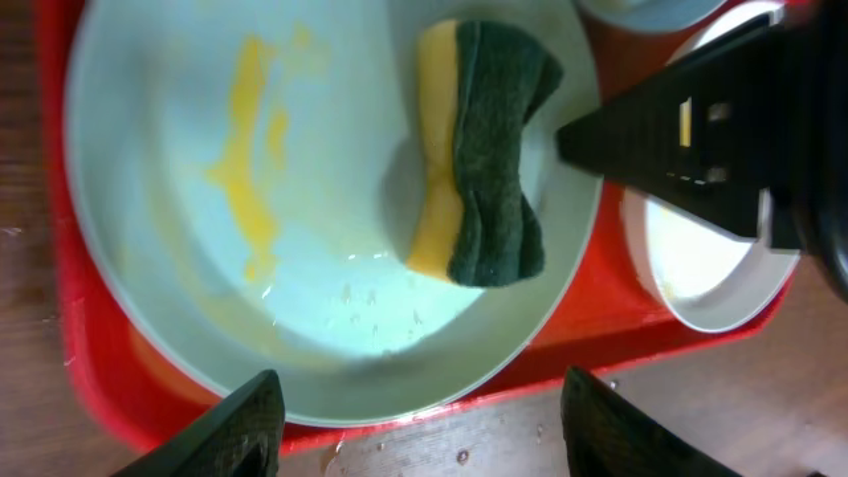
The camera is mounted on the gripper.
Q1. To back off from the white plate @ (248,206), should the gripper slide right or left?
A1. Right

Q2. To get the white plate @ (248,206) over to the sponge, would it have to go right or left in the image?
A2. Right

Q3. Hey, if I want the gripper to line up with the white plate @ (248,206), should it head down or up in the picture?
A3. Up

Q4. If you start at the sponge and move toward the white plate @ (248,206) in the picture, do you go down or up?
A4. Down

